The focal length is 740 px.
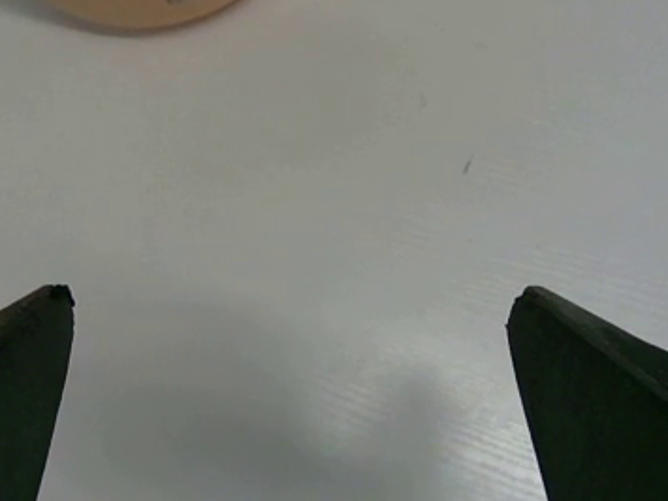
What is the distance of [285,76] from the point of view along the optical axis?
43.3cm

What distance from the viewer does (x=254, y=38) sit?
0.439 metres

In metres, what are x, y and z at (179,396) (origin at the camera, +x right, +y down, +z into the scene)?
(-0.083, 0.077, 0.398)

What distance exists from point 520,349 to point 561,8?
33.9 centimetres

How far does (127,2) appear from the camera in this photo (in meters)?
0.399

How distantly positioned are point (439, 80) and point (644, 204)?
0.429ft

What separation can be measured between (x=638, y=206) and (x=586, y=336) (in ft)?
1.030

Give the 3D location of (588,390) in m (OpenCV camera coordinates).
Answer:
(0.038, 0.021, 0.114)

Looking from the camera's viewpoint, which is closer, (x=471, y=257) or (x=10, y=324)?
(x=10, y=324)

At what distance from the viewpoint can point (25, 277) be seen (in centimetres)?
41.9

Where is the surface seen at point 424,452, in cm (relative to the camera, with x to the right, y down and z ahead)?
(4.5, 10.1, 38.3)

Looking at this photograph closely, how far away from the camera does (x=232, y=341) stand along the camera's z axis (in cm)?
40.2

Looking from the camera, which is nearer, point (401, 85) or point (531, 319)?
point (531, 319)

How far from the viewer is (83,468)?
39.4cm

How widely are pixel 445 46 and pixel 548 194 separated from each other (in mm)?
106

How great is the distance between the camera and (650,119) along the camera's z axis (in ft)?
1.348

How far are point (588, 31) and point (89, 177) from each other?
0.994ft

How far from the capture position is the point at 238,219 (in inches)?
16.39

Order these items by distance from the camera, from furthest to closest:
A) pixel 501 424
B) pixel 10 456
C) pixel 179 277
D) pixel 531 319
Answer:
pixel 179 277 → pixel 501 424 → pixel 531 319 → pixel 10 456

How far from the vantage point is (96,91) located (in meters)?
0.440

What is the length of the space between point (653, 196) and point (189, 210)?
0.836 ft

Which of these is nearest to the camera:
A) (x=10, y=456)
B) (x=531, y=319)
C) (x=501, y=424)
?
(x=10, y=456)

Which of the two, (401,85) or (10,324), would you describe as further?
(401,85)
